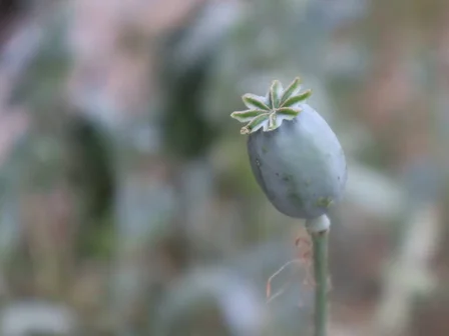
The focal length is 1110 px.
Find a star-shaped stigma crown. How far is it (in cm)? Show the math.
Position in the image: (271, 107)
Edges: (240, 121), (310, 90)
Size in the image = √((310 − 240)² + (121 − 90)²) = 77 px
Real size ≈ 2.3 cm
Depth = focal length × real size / size in the image = 1110 × 2.3 / 77 = 33.2 cm
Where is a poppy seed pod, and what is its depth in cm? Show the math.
Position in the image: (293, 152)
Edges: (267, 94), (322, 214)
Size in the image = √((322 − 267)² + (214 − 94)²) = 132 px
Real size ≈ 4.0 cm
Depth = focal length × real size / size in the image = 1110 × 4.0 / 132 = 33.6 cm
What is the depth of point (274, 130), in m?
0.33
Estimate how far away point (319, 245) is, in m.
0.34
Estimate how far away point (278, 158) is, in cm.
33.4
